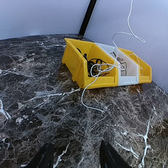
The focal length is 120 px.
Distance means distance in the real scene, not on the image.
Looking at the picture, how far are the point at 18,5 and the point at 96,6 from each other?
523 millimetres

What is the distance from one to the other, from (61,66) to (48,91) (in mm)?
125

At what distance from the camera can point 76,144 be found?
0.634 feet

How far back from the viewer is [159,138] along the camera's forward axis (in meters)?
0.269

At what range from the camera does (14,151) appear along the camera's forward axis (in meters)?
0.143

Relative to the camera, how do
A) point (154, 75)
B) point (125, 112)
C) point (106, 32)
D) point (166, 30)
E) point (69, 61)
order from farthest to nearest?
1. point (106, 32)
2. point (154, 75)
3. point (166, 30)
4. point (69, 61)
5. point (125, 112)

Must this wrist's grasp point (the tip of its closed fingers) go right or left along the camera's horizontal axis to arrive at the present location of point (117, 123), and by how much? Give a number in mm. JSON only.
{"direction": "right", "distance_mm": 85}

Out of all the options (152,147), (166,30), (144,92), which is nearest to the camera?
(152,147)

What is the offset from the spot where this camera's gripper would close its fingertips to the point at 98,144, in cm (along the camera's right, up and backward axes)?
(3.4, -6.0, -11.6)

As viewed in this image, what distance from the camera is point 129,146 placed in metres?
0.084

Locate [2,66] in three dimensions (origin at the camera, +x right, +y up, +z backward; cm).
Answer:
(-22.1, 4.9, -27.3)

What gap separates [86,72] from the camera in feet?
0.914

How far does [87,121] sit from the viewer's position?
24.4 centimetres

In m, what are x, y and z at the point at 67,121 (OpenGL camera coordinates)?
(-0.031, -0.074, -0.225)

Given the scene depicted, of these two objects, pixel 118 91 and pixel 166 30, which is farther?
pixel 166 30

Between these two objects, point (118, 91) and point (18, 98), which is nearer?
point (18, 98)

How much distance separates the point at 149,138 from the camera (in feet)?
0.848

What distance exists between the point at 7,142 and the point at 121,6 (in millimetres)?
810

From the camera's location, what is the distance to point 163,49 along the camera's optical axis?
552 millimetres

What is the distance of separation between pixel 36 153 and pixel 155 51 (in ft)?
2.327

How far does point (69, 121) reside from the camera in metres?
0.228

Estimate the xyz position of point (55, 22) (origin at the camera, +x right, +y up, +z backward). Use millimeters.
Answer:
(-152, 342, -591)

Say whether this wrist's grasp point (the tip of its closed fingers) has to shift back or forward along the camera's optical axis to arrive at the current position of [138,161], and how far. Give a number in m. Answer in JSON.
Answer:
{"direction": "back", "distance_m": 0.025}

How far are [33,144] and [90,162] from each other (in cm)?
10.1

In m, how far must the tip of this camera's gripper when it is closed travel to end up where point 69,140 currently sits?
0.115

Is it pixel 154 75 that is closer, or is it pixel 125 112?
pixel 125 112

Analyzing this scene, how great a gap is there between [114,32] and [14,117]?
2.342 feet
